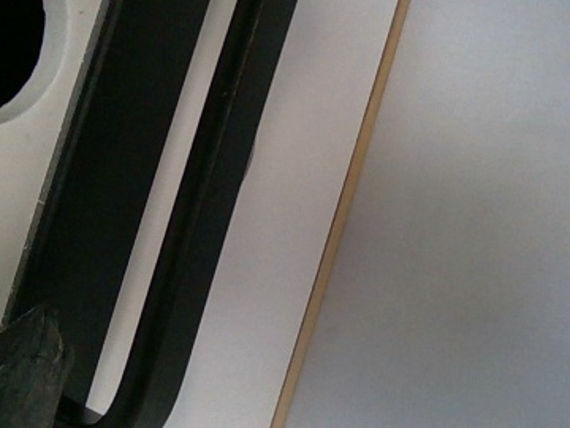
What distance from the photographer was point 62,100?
0.433 feet

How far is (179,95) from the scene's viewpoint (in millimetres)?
154

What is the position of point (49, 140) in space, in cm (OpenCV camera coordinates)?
(-5.0, -1.6, 13.2)

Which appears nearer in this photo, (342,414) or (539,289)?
(539,289)

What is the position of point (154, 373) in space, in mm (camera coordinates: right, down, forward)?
(-26, 32, 125)

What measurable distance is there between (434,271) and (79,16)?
0.188 metres

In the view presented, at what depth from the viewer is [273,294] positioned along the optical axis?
0.828ft

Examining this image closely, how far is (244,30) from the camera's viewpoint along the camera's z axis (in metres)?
0.130

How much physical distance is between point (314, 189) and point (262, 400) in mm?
91

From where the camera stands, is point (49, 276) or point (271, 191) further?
point (271, 191)

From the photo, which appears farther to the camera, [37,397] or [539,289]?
[539,289]

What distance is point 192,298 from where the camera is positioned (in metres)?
0.131

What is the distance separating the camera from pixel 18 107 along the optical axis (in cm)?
12.7

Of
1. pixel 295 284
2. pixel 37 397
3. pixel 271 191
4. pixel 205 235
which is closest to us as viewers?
pixel 37 397

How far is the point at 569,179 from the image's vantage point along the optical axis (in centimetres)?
25.5

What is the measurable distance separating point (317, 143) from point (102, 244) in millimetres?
131

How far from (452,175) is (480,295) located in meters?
0.053

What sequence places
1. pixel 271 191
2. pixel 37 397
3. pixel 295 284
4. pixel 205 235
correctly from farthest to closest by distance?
pixel 295 284 > pixel 271 191 > pixel 205 235 > pixel 37 397

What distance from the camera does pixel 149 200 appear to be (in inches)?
5.88

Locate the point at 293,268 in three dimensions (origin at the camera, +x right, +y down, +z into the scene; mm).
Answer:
(3, 23, 262)

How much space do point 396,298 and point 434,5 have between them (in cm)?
13.6

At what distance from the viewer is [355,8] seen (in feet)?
0.841

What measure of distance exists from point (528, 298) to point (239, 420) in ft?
0.407
